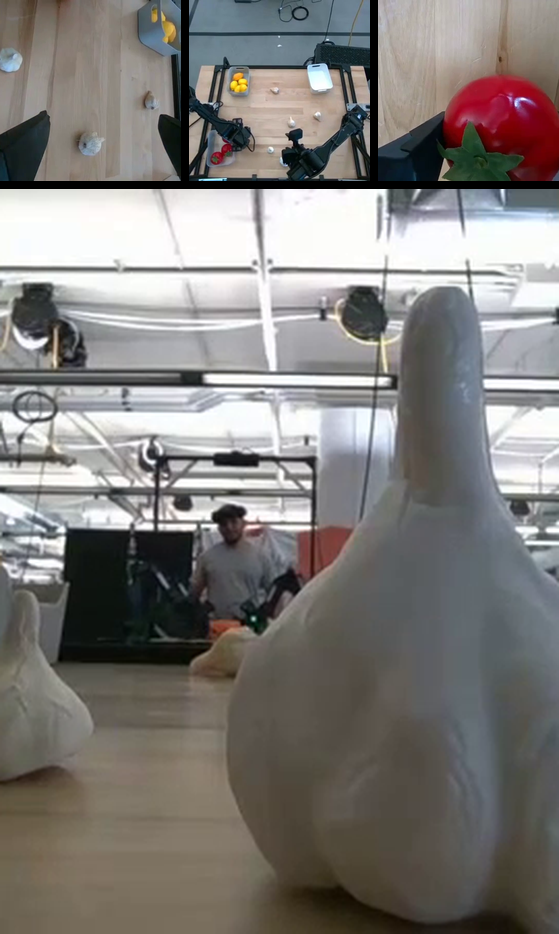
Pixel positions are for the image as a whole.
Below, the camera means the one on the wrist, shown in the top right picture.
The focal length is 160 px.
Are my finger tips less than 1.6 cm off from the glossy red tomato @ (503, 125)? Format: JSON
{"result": false}
